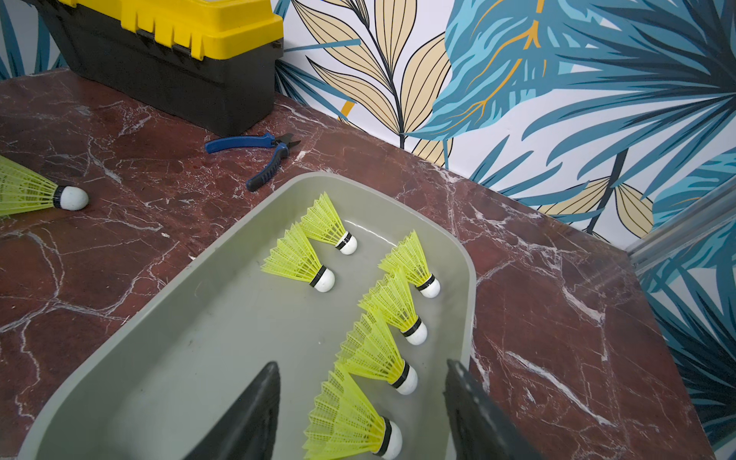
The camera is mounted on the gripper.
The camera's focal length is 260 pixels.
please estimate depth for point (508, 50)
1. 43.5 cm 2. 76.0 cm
1. 43.5 cm
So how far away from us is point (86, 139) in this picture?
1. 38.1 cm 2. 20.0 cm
1. 38.1 cm
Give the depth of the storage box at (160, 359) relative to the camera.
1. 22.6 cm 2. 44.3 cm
1. 22.6 cm
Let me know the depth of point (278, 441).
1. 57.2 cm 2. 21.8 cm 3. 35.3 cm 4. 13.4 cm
2. 21.8 cm
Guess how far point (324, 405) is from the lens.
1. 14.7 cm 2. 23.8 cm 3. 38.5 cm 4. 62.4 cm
2. 23.8 cm
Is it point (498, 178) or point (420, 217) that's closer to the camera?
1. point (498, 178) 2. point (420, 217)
2. point (420, 217)
